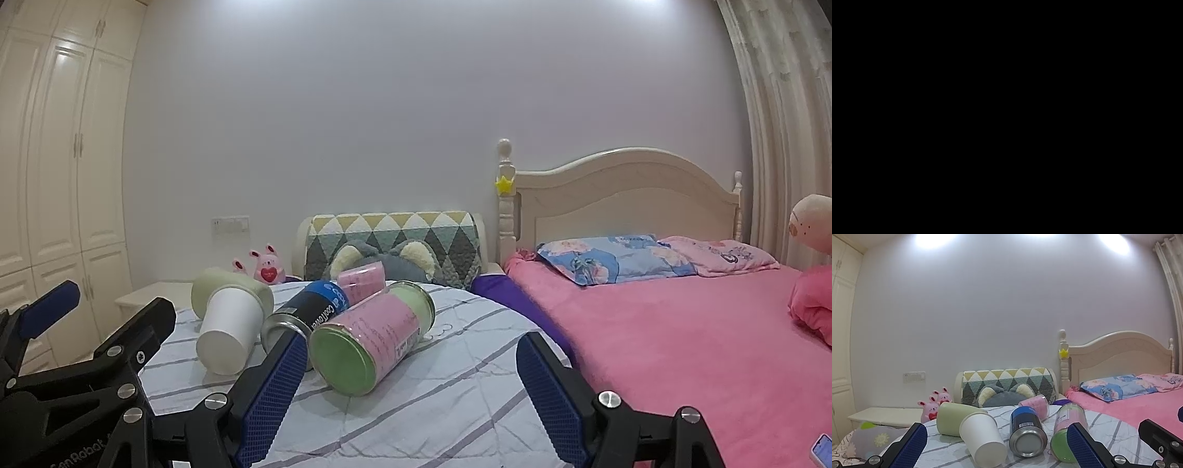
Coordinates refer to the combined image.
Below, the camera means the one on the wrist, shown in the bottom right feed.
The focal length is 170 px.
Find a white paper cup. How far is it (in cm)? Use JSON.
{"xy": [982, 441], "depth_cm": 23.0}
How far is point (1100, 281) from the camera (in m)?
1.221
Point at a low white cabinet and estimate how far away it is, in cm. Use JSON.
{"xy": [887, 416], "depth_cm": 117.6}
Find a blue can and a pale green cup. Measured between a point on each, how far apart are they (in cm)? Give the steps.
Blue can: pixel (1026, 431), depth ≈ 25.5 cm
Pale green cup: pixel (953, 422), depth ≈ 33.7 cm
Offset across the image ≈ 13.8 cm
Depth offset = 33.7 − 25.5 = 8.2 cm
Distance = √(offset across the image² + depth offset²) = √(13.8² + 8.2²) = 16.1 cm
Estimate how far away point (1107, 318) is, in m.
1.263
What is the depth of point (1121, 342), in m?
1.251
